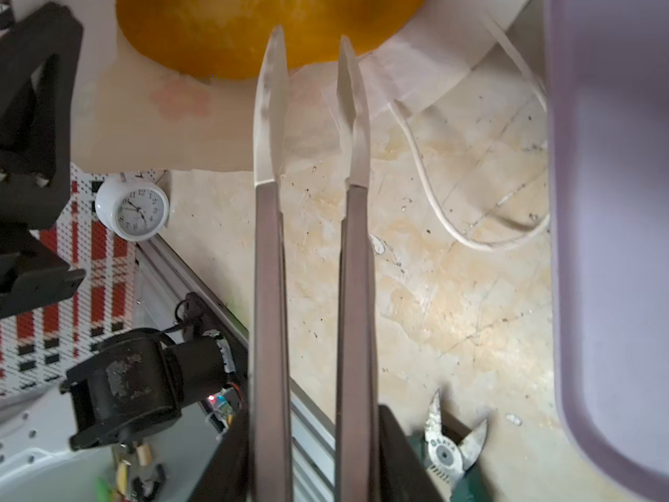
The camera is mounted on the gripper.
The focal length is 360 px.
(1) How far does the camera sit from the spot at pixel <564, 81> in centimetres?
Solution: 17.3 centimetres
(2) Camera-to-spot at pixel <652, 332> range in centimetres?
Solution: 16.6 centimetres
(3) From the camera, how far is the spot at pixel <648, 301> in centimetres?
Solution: 16.5 centimetres
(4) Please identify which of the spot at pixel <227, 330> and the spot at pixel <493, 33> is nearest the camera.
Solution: The spot at pixel <493, 33>
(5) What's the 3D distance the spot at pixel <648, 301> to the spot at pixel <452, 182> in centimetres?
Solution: 10.3 centimetres
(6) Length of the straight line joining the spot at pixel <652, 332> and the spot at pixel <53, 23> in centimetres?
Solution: 27.1 centimetres
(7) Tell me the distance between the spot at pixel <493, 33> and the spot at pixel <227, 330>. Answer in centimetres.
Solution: 36.0 centimetres
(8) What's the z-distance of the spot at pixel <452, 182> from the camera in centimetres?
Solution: 21.9 centimetres
